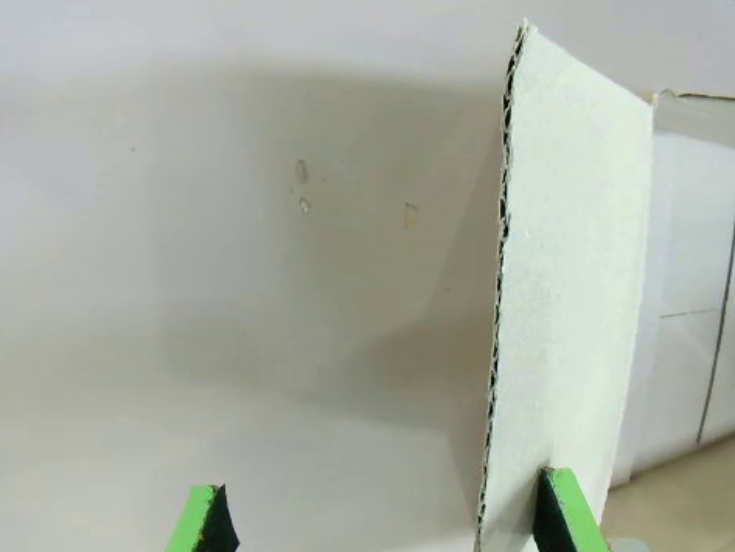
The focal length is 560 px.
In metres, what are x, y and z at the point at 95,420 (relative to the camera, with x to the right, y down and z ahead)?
(-0.122, 0.062, 0.225)

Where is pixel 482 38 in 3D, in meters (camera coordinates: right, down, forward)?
(0.058, -0.122, 0.266)

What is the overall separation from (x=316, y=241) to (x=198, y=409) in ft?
0.31

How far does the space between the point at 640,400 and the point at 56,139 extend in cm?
38.1

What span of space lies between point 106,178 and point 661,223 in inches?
12.58

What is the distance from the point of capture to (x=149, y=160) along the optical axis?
0.22 m

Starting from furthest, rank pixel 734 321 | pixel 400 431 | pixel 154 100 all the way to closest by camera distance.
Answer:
pixel 734 321 > pixel 400 431 > pixel 154 100

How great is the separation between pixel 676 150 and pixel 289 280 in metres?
0.27

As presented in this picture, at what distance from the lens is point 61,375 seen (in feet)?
0.71

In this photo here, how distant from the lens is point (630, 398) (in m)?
0.35

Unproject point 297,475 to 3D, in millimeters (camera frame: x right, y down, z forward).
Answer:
(-35, 100, 269)

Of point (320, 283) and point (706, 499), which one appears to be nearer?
point (320, 283)

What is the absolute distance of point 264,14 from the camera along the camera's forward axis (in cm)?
22.5

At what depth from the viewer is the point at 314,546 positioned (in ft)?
0.92

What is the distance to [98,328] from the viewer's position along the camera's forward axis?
0.22m

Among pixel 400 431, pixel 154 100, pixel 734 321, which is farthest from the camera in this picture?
pixel 734 321

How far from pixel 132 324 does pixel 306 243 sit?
8.5 centimetres

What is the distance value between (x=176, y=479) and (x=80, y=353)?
7.7 centimetres

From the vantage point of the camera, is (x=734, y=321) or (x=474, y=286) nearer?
(x=474, y=286)

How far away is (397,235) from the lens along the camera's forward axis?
0.27m

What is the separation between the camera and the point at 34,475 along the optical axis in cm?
21.7

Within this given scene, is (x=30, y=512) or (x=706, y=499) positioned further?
(x=706, y=499)

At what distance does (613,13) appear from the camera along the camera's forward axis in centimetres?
29.7
